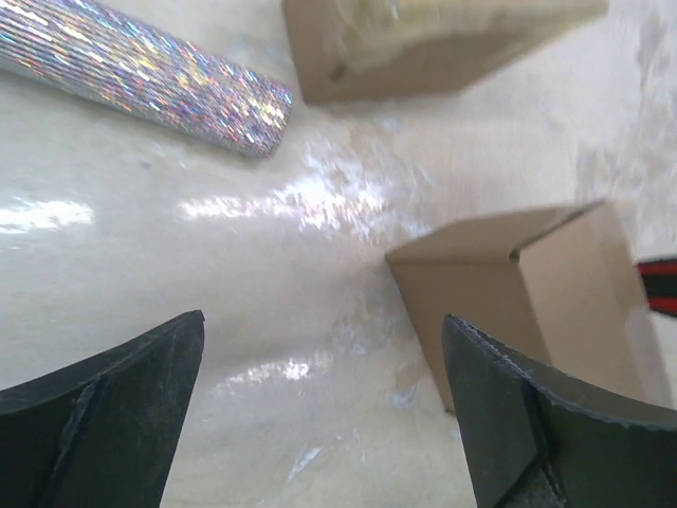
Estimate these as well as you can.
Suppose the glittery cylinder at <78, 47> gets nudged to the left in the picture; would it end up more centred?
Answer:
no
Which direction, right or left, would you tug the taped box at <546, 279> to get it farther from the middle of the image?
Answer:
right
